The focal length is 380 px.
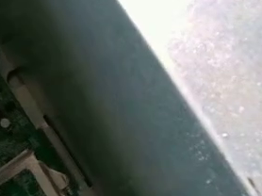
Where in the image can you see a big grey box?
[204, 77]

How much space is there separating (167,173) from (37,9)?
5.2 centimetres

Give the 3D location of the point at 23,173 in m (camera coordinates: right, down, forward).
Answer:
(-0.051, 0.036, 0.171)

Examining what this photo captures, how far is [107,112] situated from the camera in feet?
0.30

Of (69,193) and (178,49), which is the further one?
(69,193)

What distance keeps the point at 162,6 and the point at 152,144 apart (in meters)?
0.03

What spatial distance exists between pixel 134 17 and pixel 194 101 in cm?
1.4

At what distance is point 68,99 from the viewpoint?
123 millimetres

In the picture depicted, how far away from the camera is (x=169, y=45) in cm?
5.4

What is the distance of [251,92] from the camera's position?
5.5 centimetres

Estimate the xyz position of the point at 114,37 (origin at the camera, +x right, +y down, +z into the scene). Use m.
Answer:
(-0.003, -0.010, 0.062)

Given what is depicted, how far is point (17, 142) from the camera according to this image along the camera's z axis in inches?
7.07

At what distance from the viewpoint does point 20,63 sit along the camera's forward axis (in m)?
0.17

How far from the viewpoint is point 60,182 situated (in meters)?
0.17

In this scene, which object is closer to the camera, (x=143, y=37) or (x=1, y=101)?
(x=143, y=37)

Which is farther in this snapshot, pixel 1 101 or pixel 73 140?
pixel 1 101

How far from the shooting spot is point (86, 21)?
0.07 metres
